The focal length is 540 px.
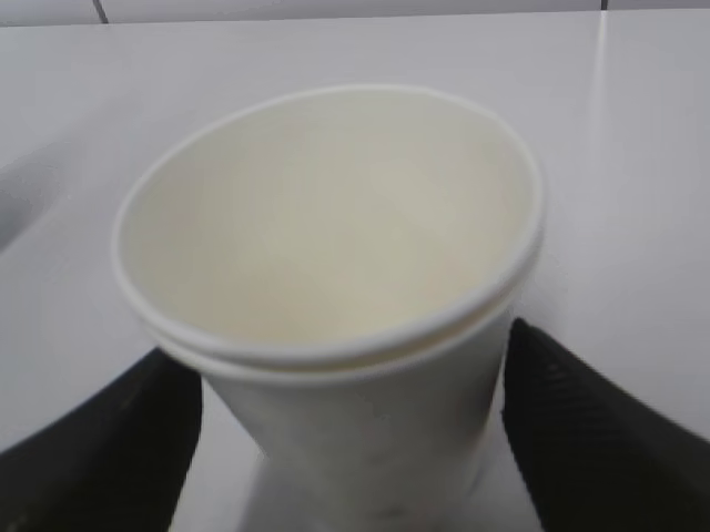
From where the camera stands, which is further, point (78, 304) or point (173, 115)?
point (173, 115)

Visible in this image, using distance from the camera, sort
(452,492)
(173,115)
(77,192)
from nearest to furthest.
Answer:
(452,492) → (77,192) → (173,115)

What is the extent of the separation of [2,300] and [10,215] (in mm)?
66

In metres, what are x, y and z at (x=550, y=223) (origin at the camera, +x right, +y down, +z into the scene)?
(0.072, -0.009, 0.203)

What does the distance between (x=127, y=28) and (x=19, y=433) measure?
0.387 m

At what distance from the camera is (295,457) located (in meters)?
0.102

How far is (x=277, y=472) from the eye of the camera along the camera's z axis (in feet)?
0.485

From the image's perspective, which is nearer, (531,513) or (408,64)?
(531,513)

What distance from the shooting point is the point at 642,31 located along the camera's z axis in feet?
1.011

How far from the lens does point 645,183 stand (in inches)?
8.34

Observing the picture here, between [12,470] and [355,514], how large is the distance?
0.072 meters

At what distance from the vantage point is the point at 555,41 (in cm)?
31.5

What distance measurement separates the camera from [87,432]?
7.9 cm

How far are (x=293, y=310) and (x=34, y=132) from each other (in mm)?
286

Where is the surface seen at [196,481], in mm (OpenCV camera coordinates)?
(-44, 64, 150)

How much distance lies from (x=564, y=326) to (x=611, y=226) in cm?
5.1

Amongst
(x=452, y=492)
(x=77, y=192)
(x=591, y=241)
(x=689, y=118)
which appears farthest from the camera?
(x=77, y=192)

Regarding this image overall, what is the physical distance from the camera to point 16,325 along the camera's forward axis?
0.682 feet

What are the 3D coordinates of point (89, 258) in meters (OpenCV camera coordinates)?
(-0.114, 0.005, 0.232)

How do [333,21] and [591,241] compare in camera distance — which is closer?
[591,241]

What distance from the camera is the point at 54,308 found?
8.35 inches

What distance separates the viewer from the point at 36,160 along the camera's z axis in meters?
0.307

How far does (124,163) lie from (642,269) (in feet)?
0.812
